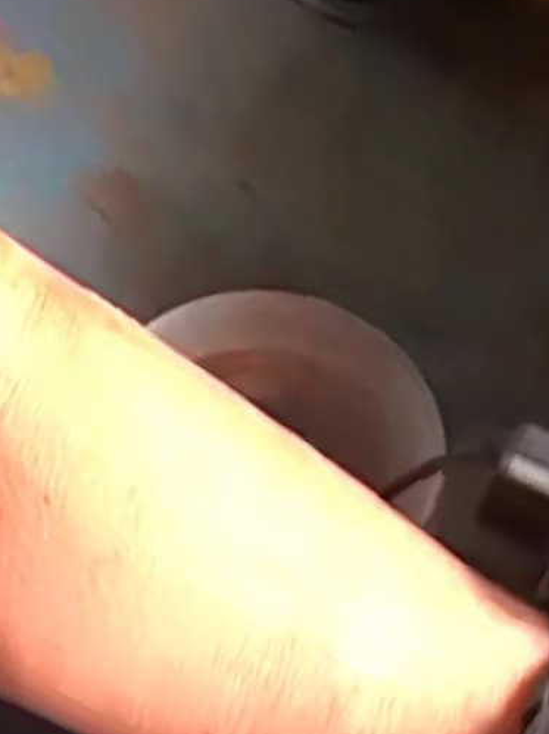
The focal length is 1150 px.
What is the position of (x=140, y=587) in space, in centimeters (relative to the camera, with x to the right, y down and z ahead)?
(-2.7, 4.4, 22.5)

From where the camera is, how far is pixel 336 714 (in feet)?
0.719

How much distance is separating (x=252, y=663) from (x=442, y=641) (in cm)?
3.8

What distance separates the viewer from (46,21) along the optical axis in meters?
1.316

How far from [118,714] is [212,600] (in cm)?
3.7

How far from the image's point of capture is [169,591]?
224mm

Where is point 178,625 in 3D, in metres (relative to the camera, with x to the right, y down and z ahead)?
(-0.019, 0.052, 0.224)

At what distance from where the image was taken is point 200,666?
0.224 meters

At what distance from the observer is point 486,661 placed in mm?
221

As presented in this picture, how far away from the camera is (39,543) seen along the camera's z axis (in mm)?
230

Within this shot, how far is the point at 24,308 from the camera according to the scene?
24.5cm

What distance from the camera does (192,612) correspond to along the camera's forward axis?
22.3 centimetres

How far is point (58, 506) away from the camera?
0.750 feet

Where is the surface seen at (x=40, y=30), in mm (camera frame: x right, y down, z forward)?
(-260, -369, 1320)
